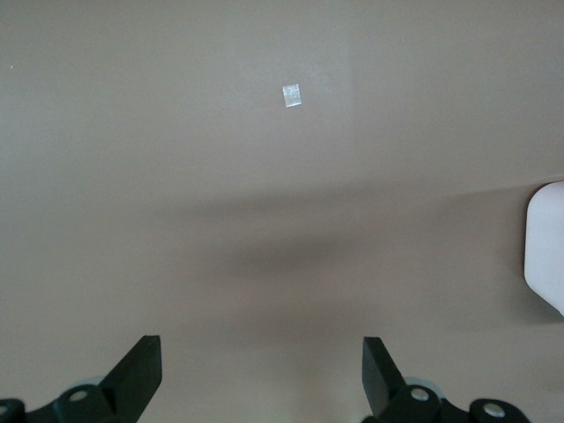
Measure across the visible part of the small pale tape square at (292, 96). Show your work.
True span ≈ 3.2 cm
Edge pixels: (290, 84), (294, 106)
Span in the image = sqrt((294 - 290)^2 + (106 - 84)^2) = 22 px
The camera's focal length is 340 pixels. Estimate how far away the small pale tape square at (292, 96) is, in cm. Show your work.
Distance from the camera = focal length * true span / span in the image = 340 * 3.2 / 22 = 49.5 cm
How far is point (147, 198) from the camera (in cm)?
55.0
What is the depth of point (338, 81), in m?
0.50
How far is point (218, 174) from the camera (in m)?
0.54
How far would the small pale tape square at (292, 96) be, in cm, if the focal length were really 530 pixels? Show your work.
Distance from the camera = focal length * true span / span in the image = 530 * 3.2 / 22 = 77.1 cm
